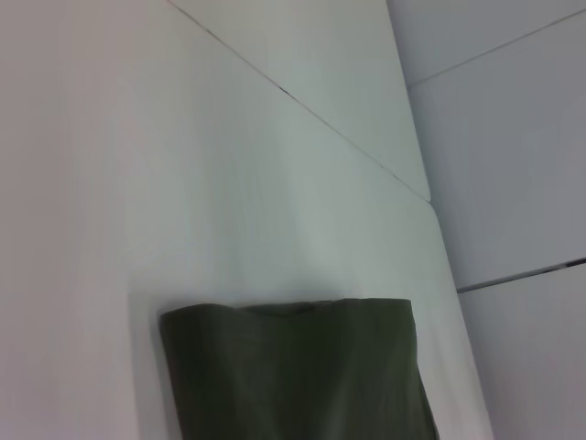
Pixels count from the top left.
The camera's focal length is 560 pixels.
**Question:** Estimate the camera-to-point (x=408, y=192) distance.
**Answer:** 79.2 cm

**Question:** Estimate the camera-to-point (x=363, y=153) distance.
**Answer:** 67.1 cm

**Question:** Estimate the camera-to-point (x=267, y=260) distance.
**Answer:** 40.9 cm

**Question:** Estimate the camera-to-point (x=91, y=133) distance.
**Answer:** 29.8 cm

